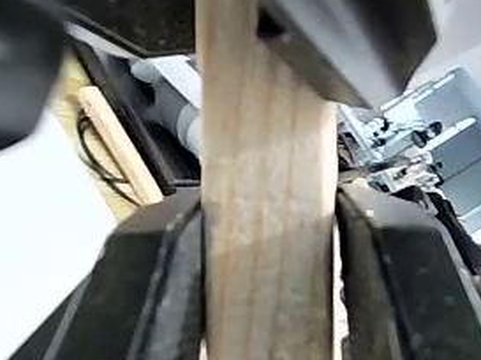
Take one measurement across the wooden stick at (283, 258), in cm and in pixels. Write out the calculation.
Real span ~ 2.0 cm
Endpoints: (206, 260), (330, 257)
Span in pixels = sqrt((330 - 206)**2 + (260 - 257)**2) = 124 px
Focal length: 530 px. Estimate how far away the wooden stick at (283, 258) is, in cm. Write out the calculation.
Depth = focal length * real span / span in pixels = 530 * 2.0 / 124 = 8.5 cm
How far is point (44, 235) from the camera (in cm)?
35.2
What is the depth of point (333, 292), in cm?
8.9
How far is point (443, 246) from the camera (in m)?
0.075
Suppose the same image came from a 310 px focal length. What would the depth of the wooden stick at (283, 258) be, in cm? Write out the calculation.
Depth = focal length * real span / span in pixels = 310 * 2.0 / 124 = 5.0 cm
